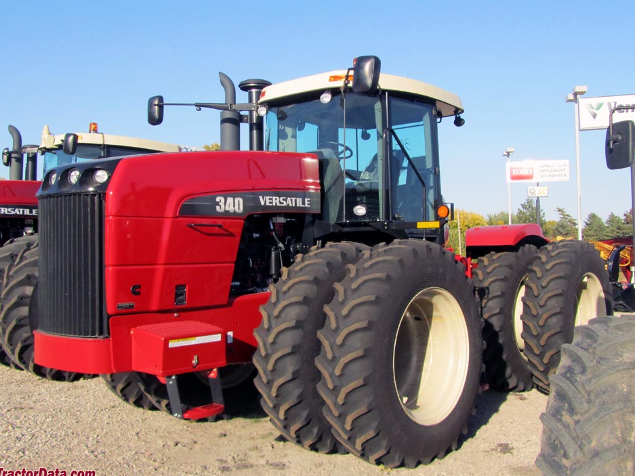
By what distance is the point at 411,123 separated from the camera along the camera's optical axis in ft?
17.1

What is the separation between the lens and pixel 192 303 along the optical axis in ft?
12.6

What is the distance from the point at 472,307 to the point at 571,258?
173 centimetres

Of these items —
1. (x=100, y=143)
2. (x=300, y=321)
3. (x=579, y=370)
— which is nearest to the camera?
(x=579, y=370)

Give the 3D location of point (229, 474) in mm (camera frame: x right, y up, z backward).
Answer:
(-517, -1388, -3552)

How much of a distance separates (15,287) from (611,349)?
16.0ft

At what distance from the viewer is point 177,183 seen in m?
3.82

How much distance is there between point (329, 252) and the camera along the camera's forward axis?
3.97 m

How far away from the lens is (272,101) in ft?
16.9

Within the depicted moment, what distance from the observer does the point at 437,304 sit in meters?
4.26

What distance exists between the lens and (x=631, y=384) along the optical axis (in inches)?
84.1

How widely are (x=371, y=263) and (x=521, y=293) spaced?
2545 millimetres

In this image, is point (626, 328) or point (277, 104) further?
point (277, 104)

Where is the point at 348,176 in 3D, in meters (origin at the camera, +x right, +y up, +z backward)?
(0.25, 0.49, -4.81)

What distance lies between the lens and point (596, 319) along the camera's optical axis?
2662 mm

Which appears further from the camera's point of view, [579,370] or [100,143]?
[100,143]

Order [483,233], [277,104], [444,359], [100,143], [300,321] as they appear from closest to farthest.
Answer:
[300,321], [444,359], [277,104], [483,233], [100,143]

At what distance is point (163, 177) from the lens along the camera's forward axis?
12.4 ft

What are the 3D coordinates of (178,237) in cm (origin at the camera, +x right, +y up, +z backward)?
(-87, 0, -377)

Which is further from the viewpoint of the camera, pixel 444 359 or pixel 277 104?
pixel 277 104

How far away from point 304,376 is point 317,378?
0.10 m

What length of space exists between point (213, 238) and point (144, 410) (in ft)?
5.74

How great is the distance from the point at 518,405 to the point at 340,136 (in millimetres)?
2631
